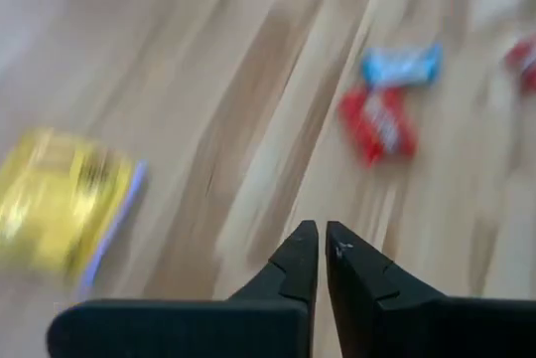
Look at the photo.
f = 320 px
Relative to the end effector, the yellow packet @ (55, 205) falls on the left.
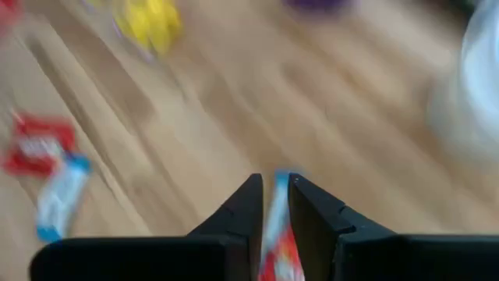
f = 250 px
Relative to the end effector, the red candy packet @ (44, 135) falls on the left.
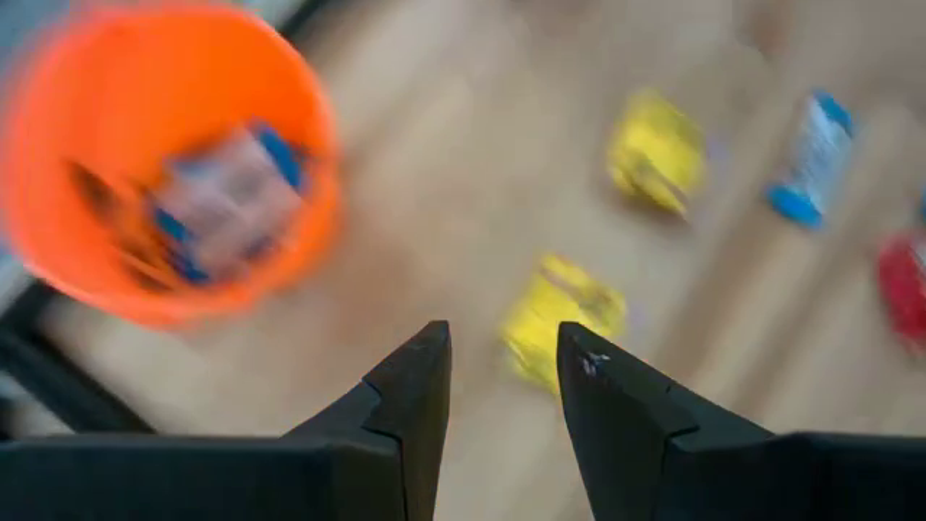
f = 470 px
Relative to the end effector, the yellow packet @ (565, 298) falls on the right.
